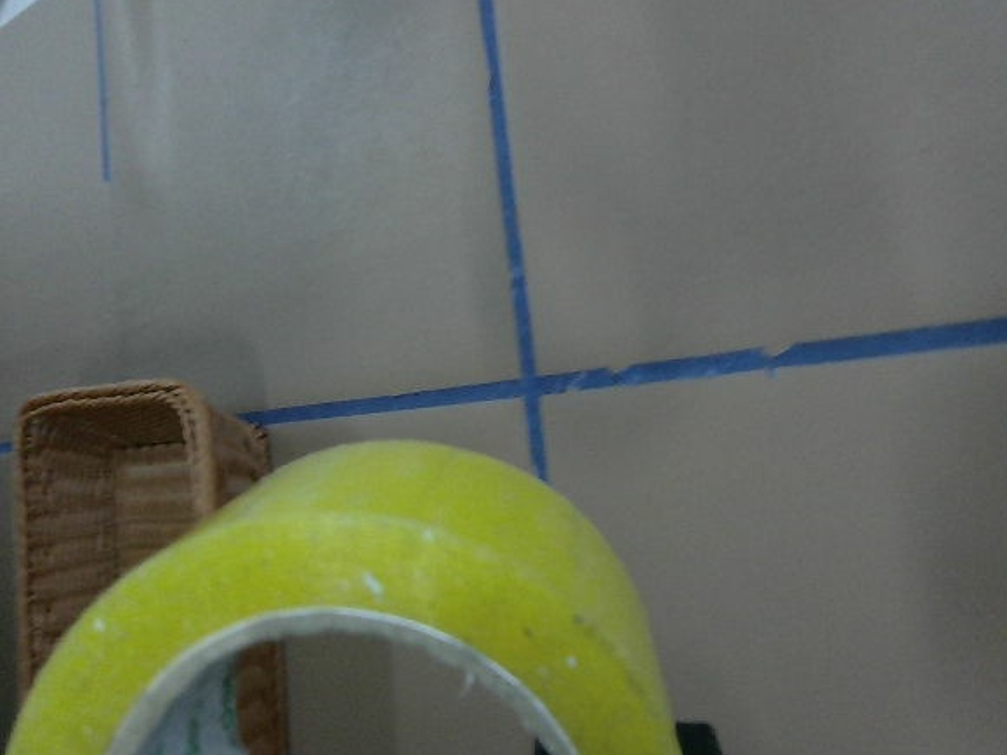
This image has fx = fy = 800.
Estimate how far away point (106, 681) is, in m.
0.105
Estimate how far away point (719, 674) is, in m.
0.359
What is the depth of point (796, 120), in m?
0.346
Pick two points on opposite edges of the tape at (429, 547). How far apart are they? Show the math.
True span ≈ 8.0 cm
Edges: (98, 599), (638, 599)
Span in pixels = 638 - 98 = 540 px
